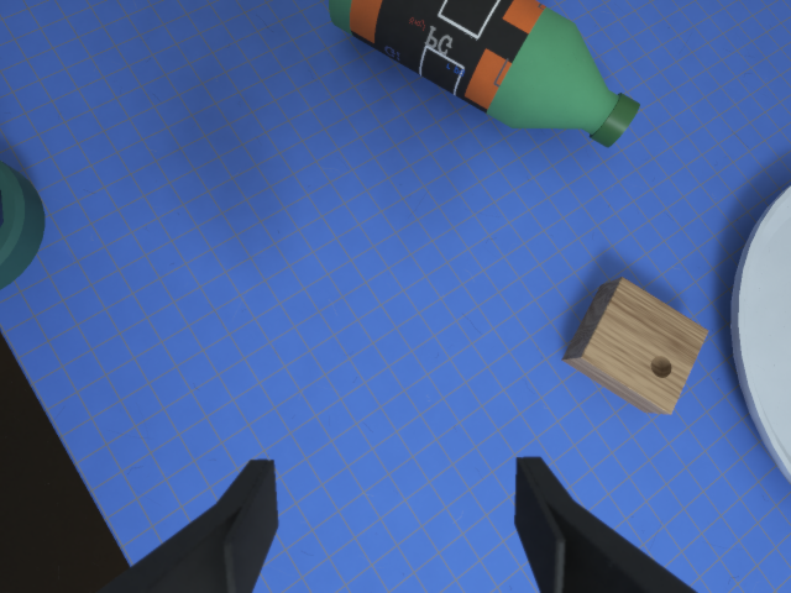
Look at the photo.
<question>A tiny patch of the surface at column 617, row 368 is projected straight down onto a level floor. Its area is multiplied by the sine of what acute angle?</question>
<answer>90 degrees</answer>
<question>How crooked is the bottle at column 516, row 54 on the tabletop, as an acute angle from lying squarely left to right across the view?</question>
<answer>30 degrees</answer>
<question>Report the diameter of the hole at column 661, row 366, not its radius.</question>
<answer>1.3cm</answer>
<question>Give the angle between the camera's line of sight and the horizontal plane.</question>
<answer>77 degrees</answer>
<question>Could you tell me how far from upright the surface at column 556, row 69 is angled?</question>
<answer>52 degrees</answer>
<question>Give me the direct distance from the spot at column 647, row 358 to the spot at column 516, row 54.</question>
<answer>19.1cm</answer>
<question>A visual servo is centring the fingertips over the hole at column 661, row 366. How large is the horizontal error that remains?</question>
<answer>17.2cm</answer>
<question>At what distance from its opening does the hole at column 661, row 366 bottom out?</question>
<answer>0.9cm</answer>
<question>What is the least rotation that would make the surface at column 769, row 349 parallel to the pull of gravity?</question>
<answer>90 degrees</answer>
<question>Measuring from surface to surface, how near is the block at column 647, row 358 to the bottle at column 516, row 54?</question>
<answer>8.3cm</answer>
